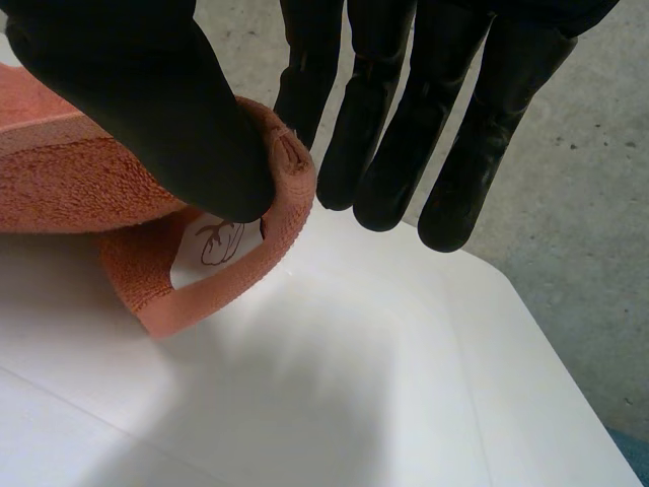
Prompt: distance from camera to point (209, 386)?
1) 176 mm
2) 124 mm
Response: 1

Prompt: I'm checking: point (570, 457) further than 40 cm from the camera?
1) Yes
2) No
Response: 2

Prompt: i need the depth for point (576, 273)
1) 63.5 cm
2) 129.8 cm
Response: 1

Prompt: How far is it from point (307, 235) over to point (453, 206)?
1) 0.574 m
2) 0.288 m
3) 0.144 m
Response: 2

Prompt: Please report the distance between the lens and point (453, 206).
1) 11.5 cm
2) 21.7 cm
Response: 1

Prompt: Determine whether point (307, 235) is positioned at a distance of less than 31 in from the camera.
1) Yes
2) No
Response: 1

